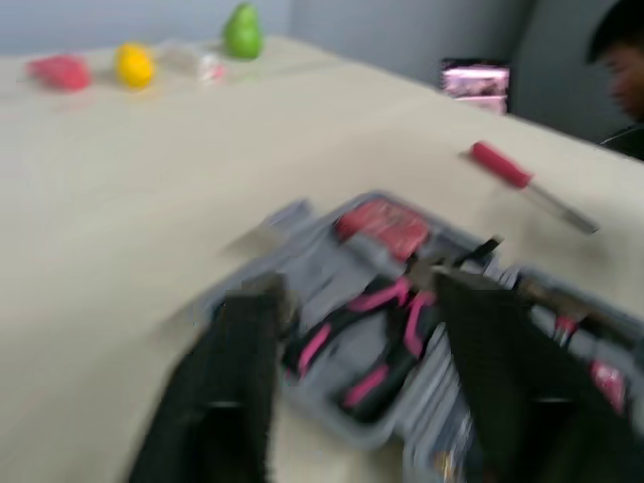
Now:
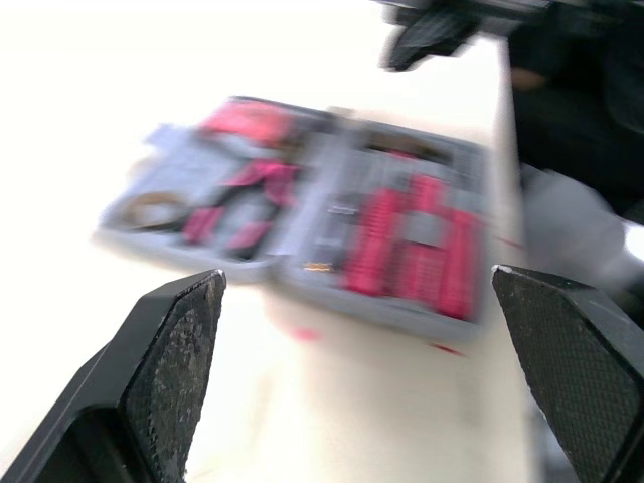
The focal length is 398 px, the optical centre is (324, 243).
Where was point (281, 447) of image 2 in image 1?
out of view
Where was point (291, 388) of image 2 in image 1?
out of view
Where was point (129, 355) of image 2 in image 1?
on the gripper
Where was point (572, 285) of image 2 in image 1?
on the gripper
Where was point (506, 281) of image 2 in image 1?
on the gripper
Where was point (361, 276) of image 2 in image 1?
out of view
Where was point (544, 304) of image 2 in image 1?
on the gripper
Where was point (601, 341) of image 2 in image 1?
on the gripper
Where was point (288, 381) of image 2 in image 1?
out of view
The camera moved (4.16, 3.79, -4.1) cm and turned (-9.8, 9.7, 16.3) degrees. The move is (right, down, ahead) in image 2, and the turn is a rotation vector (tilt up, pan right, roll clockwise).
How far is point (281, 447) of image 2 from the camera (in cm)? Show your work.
Match in image 1: out of view, so can't triangulate
Depth ~ 16.9 cm
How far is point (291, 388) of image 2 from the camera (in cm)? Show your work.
Match in image 1: out of view, so can't triangulate
Depth ~ 18.6 cm
